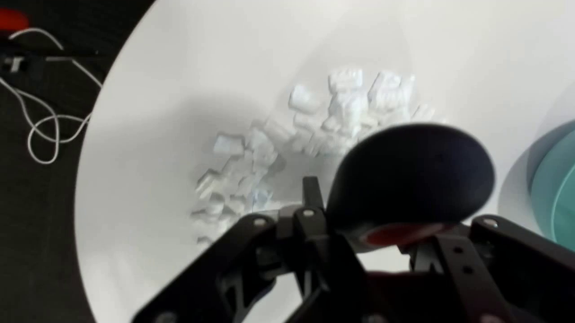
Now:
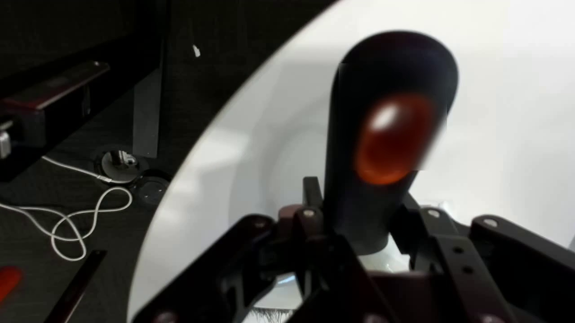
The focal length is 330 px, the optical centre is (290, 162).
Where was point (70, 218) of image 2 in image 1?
[58, 118]
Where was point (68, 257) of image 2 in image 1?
[37, 157]
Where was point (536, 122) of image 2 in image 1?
[508, 19]
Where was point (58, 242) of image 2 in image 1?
[35, 137]
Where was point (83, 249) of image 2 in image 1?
[55, 154]
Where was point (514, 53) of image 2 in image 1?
out of view
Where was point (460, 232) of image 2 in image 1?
on the gripper
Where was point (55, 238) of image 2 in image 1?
[35, 132]
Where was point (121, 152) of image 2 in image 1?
hidden
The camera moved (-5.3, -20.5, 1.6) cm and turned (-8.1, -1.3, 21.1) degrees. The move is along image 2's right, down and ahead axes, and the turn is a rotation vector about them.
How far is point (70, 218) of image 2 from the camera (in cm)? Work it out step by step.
Match in image 1: (58, 118)
Lens distortion: small
Corrected for the turn = (58, 118) rotated by (8.1, 1.3, -21.1) degrees = (58, 157)
Disparity in y = 157 − 218 = -61 px
Pixels from centre = 157 − 162 = -5 px
Depth = (focal length × move down − pixels from centre × move ahead) ÷ disparity = (330 × (-20.5) − (-5) × 1.6) ÷ (-61) = (-6765 − (-8)) ÷ (-61) = -6757 ÷ (-61) = 110.8 cm
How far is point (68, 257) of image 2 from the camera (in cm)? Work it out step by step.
Match in image 1: (37, 157)
Lens distortion: small
Corrected for the turn = (37, 157) rotated by (8.1, 1.3, -21.1) degrees = (57, 200)
Disparity in y = 200 − 257 = -57 px
Pixels from centre = 200 − 162 = 38 px
Depth = (focal length × move down − pixels from centre × move ahead) ÷ disparity = (330 × (-20.5) − 38 × 1.6) ÷ (-57) = (-6765 − 60.8) ÷ (-57) = -6825.8 ÷ (-57) = 119.8 cm
